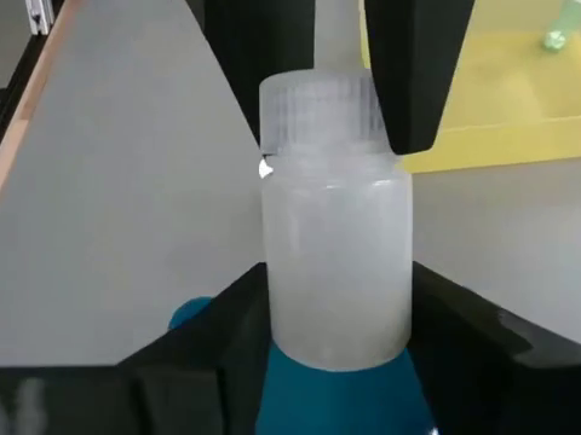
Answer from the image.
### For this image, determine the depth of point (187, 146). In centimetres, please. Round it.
37 centimetres

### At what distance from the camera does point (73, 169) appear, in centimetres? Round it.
37 centimetres

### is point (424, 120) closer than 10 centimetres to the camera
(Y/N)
Y

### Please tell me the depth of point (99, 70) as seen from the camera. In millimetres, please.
426 millimetres

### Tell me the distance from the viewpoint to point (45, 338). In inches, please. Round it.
12 inches

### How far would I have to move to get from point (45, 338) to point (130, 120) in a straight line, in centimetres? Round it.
21 centimetres

